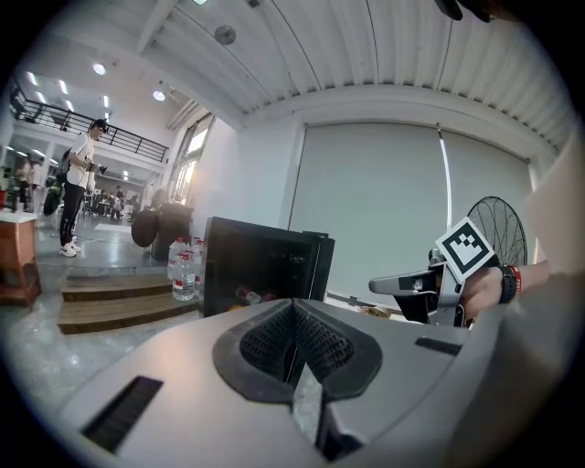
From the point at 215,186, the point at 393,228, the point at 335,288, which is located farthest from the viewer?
the point at 215,186

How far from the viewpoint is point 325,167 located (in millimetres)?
1681

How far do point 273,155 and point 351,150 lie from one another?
1.04 m

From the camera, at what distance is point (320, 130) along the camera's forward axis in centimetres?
176.1

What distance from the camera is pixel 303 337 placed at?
0.296 ft

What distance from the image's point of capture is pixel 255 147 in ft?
6.37

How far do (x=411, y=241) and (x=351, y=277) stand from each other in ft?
2.54

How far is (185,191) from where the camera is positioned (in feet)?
11.83

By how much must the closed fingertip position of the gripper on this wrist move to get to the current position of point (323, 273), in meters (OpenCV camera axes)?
(0.109, 0.111, 0.412)

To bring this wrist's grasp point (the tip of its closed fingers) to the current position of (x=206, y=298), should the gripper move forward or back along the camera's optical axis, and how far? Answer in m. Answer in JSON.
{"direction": "forward", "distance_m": 0.219}

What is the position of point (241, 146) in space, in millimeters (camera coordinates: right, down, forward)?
(-887, -1475, 2093)

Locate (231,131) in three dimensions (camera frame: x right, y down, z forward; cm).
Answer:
(-124.7, -205.1, 231.4)

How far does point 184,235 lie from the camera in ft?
6.49

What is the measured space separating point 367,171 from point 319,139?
0.85 m

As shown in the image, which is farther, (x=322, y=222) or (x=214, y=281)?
(x=322, y=222)

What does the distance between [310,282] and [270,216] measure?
4.156ft

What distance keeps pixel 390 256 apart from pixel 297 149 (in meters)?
1.79

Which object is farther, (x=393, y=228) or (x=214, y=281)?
(x=393, y=228)

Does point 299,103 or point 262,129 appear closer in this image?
point 299,103

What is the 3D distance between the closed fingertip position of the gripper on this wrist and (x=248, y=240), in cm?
33.1

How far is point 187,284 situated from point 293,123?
2494 millimetres

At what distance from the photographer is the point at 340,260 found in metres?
1.53

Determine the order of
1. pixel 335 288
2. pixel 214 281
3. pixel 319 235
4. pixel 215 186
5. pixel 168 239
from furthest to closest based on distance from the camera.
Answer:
1. pixel 215 186
2. pixel 168 239
3. pixel 335 288
4. pixel 319 235
5. pixel 214 281

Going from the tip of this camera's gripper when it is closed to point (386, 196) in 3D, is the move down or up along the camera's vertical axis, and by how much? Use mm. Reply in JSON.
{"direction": "up", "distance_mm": 445}

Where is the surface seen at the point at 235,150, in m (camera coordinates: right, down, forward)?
(-1.031, -1.459, 2.161)

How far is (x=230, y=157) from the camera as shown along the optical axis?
2187mm

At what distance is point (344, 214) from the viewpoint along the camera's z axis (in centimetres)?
155.2
